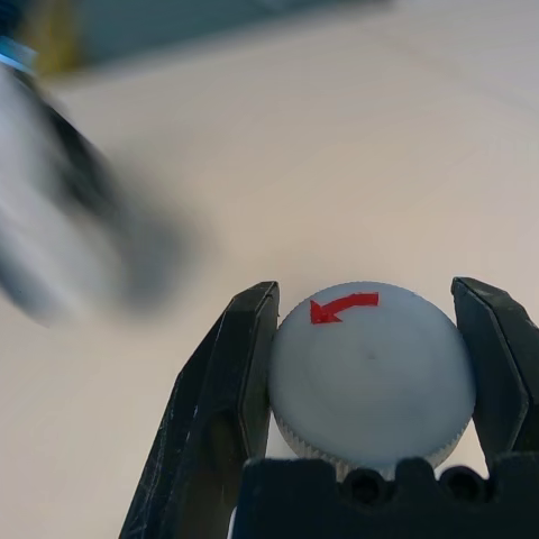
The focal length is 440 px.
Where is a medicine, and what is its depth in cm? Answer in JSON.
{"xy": [373, 390], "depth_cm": 10.1}
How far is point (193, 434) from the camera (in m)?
0.08
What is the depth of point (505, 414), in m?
0.09
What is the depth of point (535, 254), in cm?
37.9
